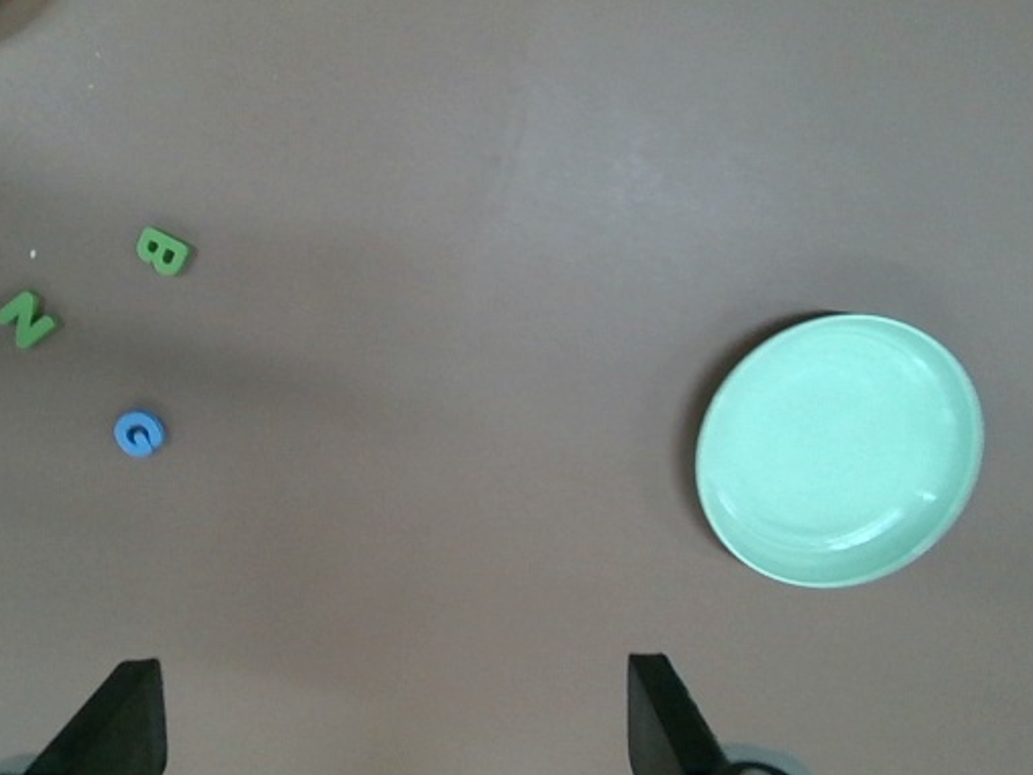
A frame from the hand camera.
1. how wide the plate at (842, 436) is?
19.8 centimetres or so.
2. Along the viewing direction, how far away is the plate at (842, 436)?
Close to 55.7 centimetres.
